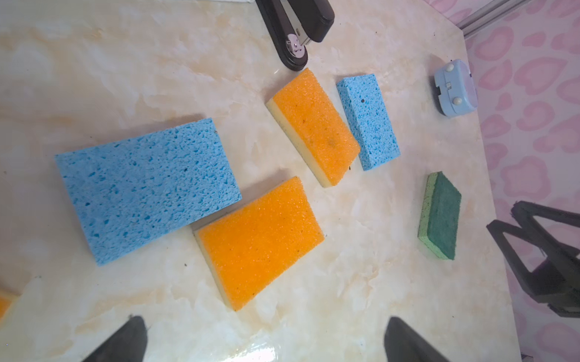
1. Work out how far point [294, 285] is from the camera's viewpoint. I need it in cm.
roughly 25.6cm
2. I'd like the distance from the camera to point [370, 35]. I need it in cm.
roughly 42.7cm
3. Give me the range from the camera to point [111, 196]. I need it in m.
roughly 0.164m
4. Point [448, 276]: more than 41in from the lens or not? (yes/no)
no
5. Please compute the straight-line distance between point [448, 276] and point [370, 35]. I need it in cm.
roughly 39.2cm
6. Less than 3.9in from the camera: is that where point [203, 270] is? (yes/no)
no
